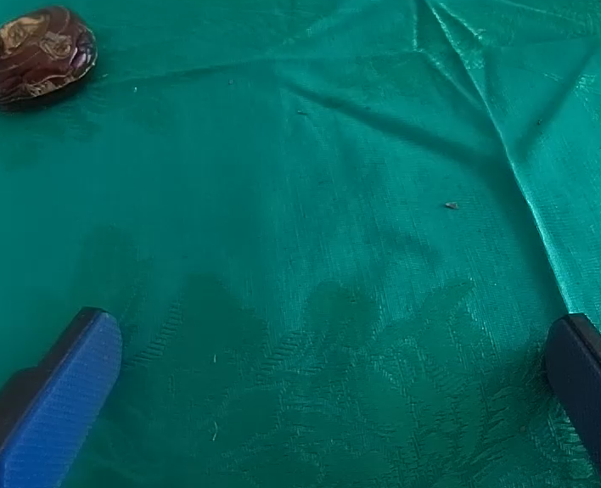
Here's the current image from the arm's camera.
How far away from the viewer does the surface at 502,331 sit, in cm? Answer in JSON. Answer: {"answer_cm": 12}
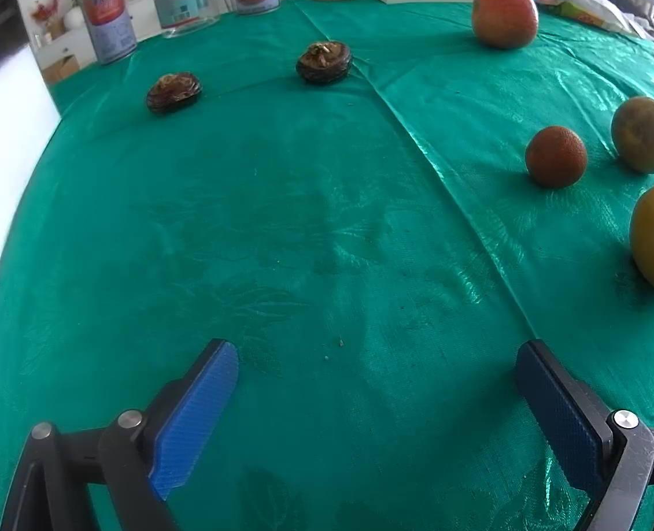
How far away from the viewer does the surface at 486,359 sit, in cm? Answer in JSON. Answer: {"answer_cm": 11}
